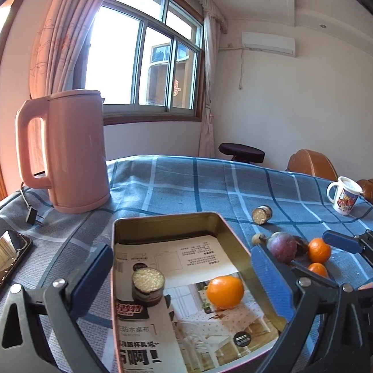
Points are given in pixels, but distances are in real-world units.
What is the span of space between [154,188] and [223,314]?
30.2 cm

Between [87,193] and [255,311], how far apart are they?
0.33 m

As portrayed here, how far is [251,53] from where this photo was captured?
1.90m

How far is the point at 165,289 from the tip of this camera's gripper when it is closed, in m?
0.09

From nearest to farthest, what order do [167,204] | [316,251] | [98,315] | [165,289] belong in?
[98,315]
[165,289]
[316,251]
[167,204]

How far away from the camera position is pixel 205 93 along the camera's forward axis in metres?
2.17

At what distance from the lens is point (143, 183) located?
1.303 feet

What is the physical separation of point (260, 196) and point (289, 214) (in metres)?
0.09

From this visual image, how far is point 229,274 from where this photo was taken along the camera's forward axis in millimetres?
201

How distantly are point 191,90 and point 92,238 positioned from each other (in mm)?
2331

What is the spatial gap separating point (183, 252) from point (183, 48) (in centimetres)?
230.9

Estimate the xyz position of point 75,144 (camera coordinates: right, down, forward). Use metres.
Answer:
(-0.194, -0.077, 0.258)

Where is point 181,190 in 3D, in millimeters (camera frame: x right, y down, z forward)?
(-11, 9, 397)

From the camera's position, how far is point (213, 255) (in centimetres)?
23.2

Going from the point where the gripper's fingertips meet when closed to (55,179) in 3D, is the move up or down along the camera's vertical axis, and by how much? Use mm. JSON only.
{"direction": "up", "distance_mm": 59}

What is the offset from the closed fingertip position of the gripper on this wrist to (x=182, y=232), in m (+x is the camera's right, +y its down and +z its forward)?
(-0.001, 0.027, 0.128)

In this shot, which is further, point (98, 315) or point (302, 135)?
point (302, 135)

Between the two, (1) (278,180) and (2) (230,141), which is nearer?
(1) (278,180)

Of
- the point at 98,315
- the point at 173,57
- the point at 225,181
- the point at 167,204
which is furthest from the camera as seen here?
the point at 173,57

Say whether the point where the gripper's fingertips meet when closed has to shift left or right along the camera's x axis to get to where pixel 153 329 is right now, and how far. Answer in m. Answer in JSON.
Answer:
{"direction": "left", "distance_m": 0.027}

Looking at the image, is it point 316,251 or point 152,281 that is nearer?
point 152,281

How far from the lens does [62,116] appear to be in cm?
22.3

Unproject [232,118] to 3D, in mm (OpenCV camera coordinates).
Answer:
(678, -1008, 2404)

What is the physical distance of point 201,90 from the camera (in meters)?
2.15

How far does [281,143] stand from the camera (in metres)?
2.19

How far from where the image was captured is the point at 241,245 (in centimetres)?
19.5
